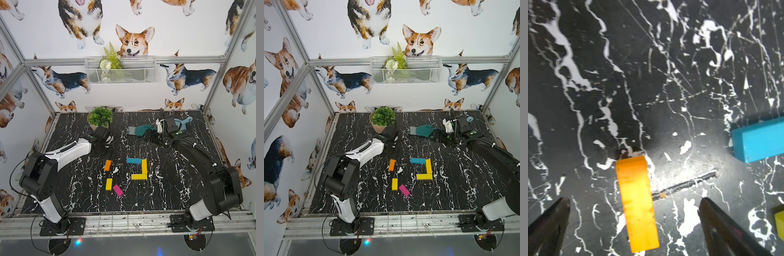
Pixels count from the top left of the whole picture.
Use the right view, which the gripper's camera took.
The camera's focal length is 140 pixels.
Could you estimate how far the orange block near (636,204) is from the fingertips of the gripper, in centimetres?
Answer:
about 4 centimetres
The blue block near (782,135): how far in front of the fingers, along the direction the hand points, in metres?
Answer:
about 0.05 metres
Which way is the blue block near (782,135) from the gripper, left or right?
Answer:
right
